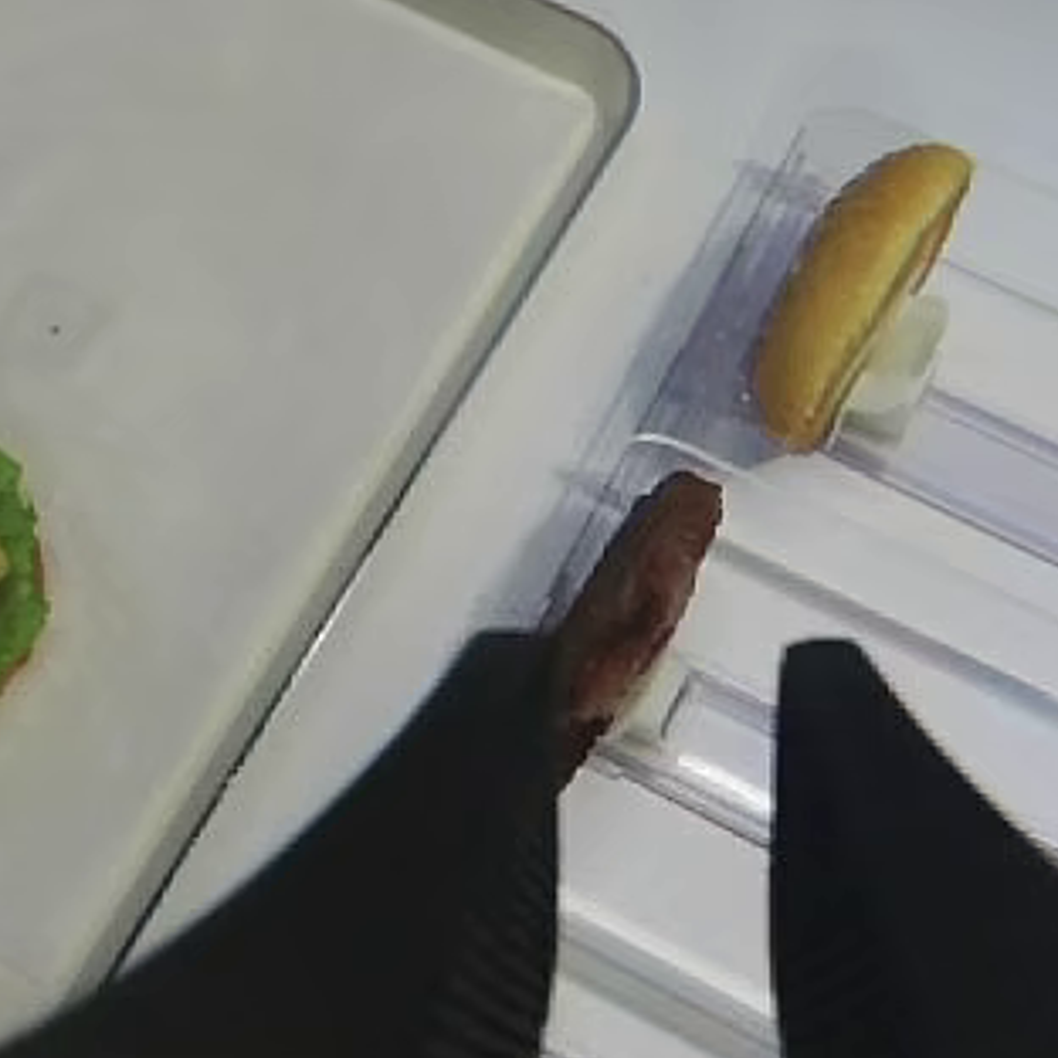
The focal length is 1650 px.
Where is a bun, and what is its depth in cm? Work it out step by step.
Location: (869, 252)
Opposite edges: (764, 423), (936, 143)
Size in the image = sqrt((936 - 764)**2 + (423 - 143)**2) = 329 px
True size ~ 8.6 cm
Depth = focal length * true size / size in the image = 1650 * 8.6 / 329 = 43.1 cm
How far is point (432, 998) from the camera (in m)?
0.07
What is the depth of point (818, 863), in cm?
9.7
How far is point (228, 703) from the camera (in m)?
0.46
